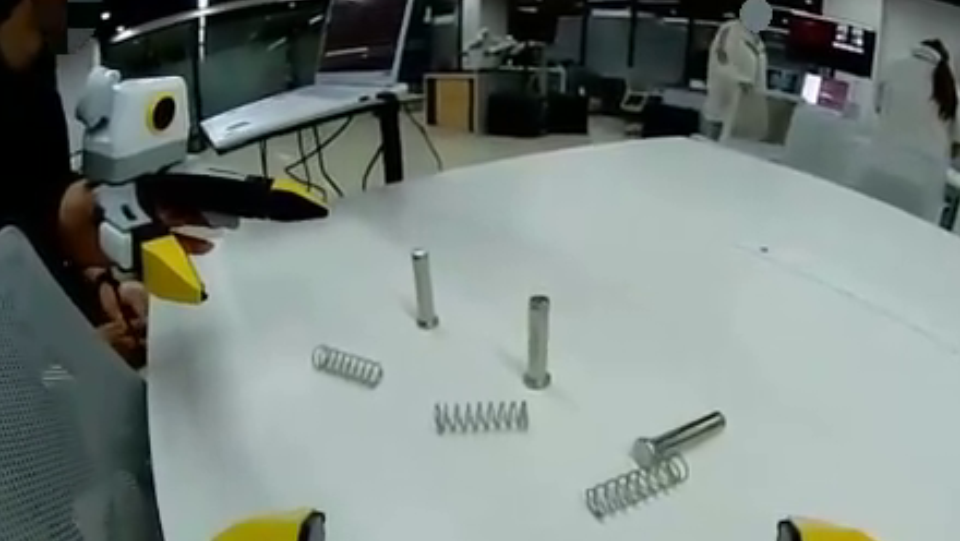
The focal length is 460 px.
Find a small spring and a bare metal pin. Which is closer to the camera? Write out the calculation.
Small spring: pixel (468, 417), depth ≈ 25.4 cm
Bare metal pin: pixel (428, 319), depth ≈ 33.4 cm
Depths: 25.4 < 33.4
Closer to the camera: small spring
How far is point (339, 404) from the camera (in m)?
0.262
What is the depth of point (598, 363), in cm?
30.7
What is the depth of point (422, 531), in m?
0.194
